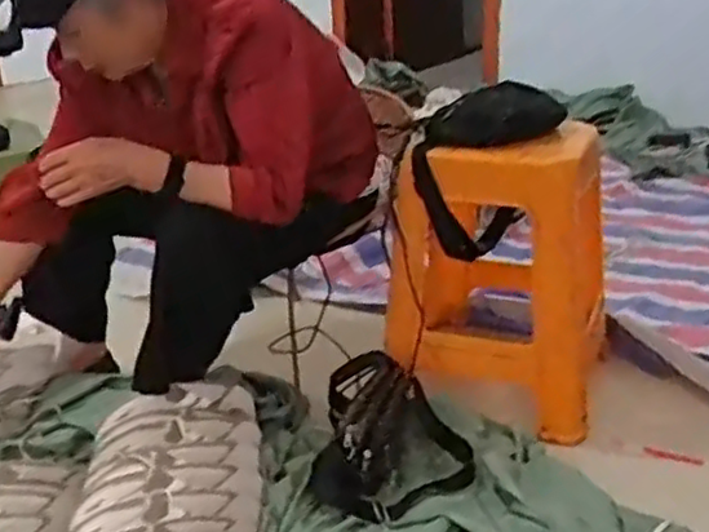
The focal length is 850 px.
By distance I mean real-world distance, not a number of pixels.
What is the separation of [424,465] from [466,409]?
14.5 centimetres

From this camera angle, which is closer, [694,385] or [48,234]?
[48,234]

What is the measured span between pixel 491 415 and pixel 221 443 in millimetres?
449

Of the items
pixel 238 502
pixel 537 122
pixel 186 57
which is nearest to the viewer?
pixel 238 502

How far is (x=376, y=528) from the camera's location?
1182 mm

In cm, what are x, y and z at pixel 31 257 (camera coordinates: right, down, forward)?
(-49.1, -1.3, 132.9)

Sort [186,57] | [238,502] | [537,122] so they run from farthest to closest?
[537,122]
[186,57]
[238,502]

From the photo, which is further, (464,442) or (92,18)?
(464,442)

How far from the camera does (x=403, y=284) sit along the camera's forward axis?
1.382 m

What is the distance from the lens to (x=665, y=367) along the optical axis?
4.894 ft

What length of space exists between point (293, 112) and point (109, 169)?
267 millimetres

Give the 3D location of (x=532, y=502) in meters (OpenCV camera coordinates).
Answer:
(0.245, 0.326, 1.165)

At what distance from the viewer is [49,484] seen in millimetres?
1126

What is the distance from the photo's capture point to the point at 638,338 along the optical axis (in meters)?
1.541

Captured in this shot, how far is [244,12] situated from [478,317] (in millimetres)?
776

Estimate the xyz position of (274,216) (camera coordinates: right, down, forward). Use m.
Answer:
(-0.113, -0.071, 1.220)

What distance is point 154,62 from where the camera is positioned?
49.53 inches

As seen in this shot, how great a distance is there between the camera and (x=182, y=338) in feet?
4.152

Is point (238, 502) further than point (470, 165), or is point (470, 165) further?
point (470, 165)

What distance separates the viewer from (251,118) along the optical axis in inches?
48.84

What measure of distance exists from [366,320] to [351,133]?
50.8 centimetres

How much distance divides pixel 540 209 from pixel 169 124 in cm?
56.8

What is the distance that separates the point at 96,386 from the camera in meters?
1.344
